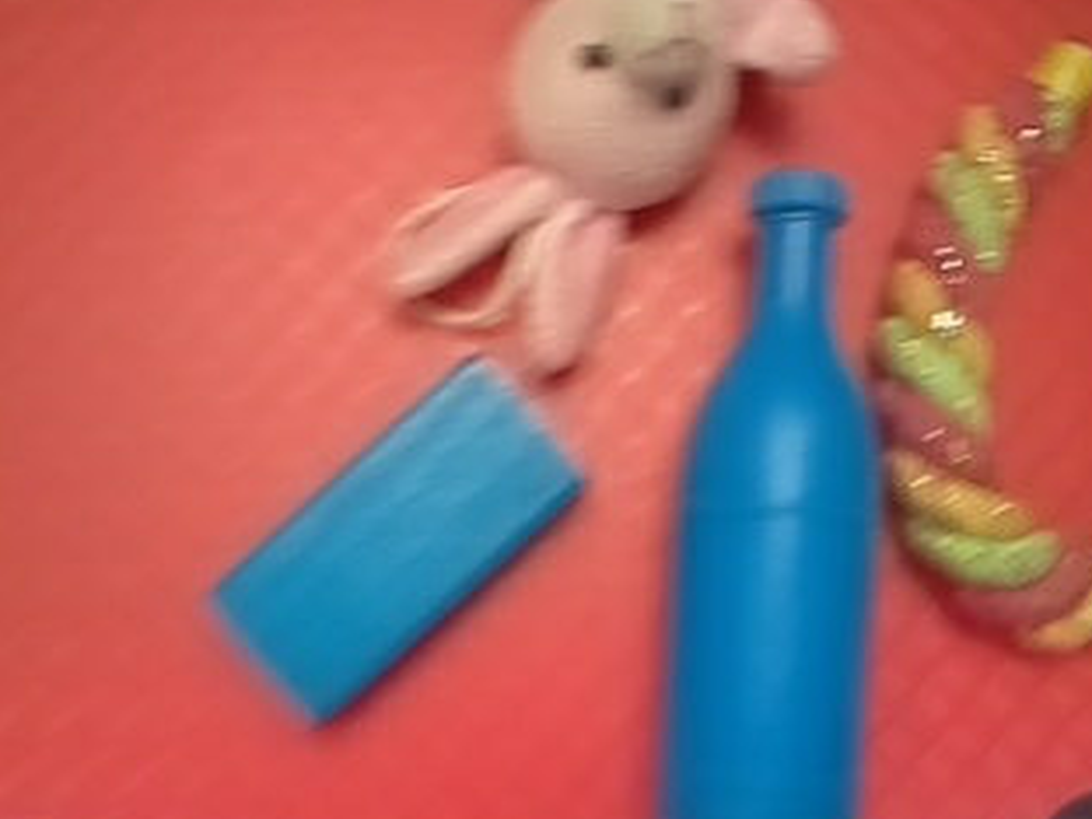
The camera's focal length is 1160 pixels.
Q1. Which direction, left or right, would the blue bottle at (782, 463) need to go to end up on the other side of the blue block at (463, 481) as seen by the camera?
A1. left

Q2. Moving sideways, through which edge could the blue bottle at (782, 463) leave the frame after the shorter trip: left or right?
A2. right

